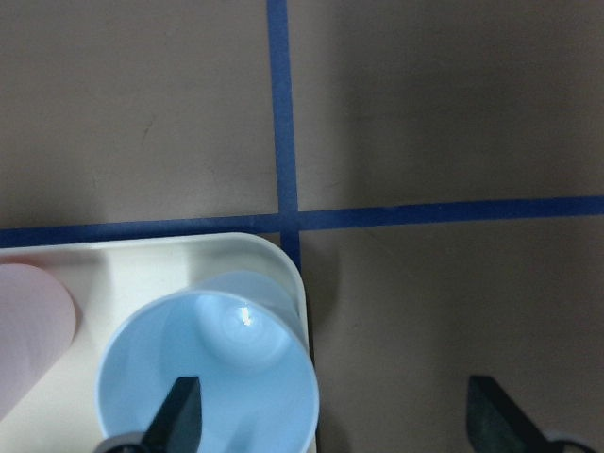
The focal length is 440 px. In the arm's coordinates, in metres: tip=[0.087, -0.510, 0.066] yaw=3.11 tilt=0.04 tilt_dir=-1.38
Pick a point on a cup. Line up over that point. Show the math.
Cup: at (229, 330)
Going straight down, the gripper lands at: (330, 326)
Offset right in the picture ≈ -0.053 m
Offset up in the picture ≈ -0.001 m
Picture right, in the arm's axes = (cos(yaw), sin(yaw)) = (cos(3.11), sin(3.11)) = (-1.000, 0.032)
Picture up, in the arm's axes = (-sin(yaw), cos(yaw)) = (-0.032, -1.000)
Move = offset right × picture right + offset up × picture up = -0.053 × (-1.000, 0.032) + (-0.001) × (-0.032, -1.000) = (0.053, -0.001) m
Goal = tip + move = (0.087, -0.510) + (0.053, -0.001) = (0.140, -0.511) m
Distance to move = √(0.053² + (-0.001)²) = 0.053 m
Lined up already (within 0.02 m)? 0.053 ≥ 0.02, so no
